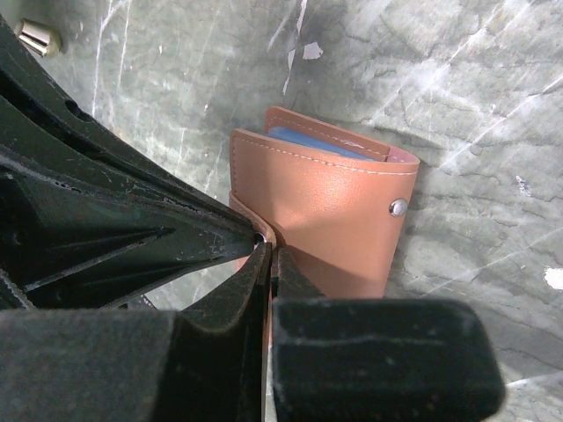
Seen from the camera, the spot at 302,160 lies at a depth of 126 millimetres.
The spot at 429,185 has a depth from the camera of 118 millimetres.
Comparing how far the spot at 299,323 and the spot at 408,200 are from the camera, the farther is the spot at 408,200.
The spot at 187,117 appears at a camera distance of 196 millimetres.
